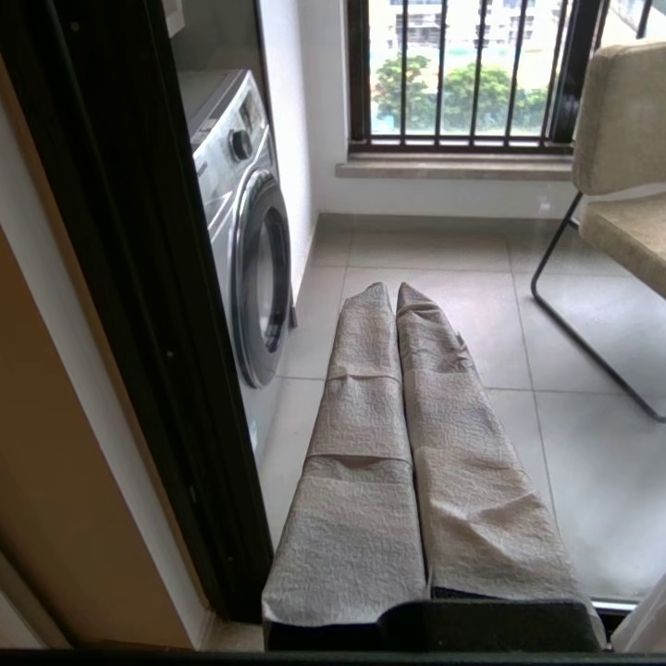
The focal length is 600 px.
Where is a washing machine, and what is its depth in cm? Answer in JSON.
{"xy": [218, 93], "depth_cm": 117.6}
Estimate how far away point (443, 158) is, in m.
2.08
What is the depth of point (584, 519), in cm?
137.2
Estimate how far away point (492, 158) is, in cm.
205.9
